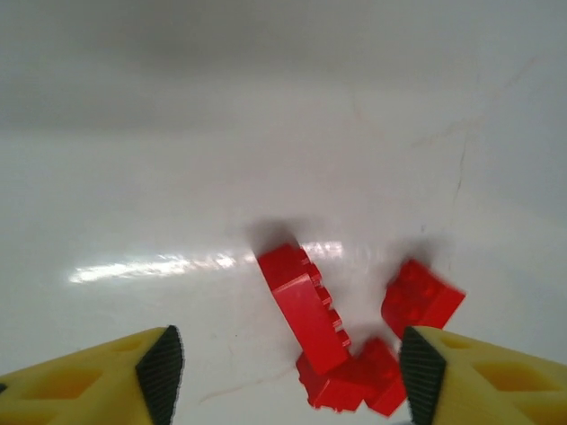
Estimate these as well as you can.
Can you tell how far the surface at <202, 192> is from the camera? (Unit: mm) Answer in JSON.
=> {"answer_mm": 165}
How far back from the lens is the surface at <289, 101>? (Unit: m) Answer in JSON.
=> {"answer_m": 0.162}
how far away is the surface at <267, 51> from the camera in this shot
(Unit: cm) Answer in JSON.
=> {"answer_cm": 15.1}
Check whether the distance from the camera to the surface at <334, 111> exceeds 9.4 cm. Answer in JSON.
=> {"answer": true}
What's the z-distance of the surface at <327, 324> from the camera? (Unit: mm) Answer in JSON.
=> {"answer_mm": 175}
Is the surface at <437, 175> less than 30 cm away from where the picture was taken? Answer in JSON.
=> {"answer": true}
